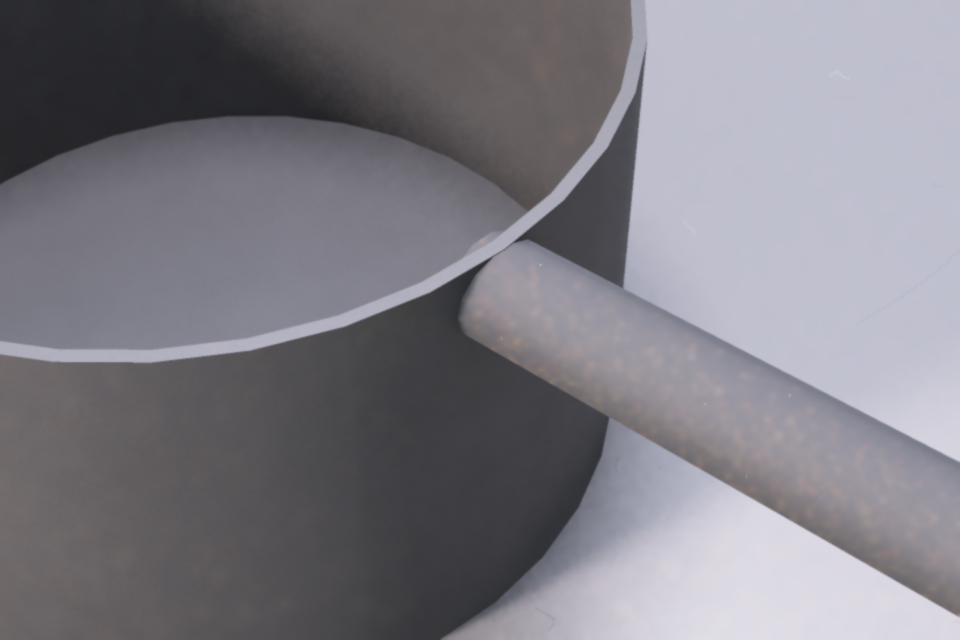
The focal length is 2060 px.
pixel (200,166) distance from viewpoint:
56.3 centimeters
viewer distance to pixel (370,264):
53.7 centimeters
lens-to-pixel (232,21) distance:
55.4 centimeters
